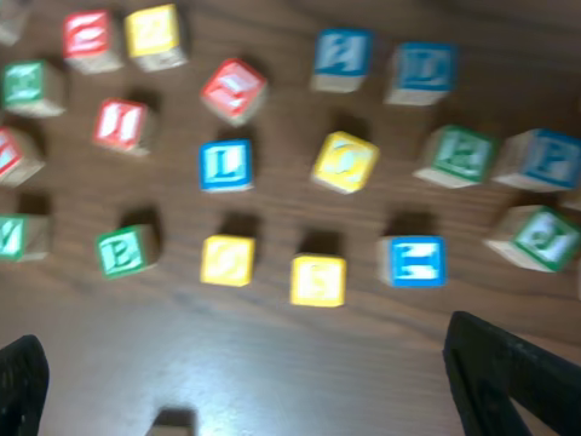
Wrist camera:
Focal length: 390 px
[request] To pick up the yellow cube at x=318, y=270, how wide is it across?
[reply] approx. 1.3 inches
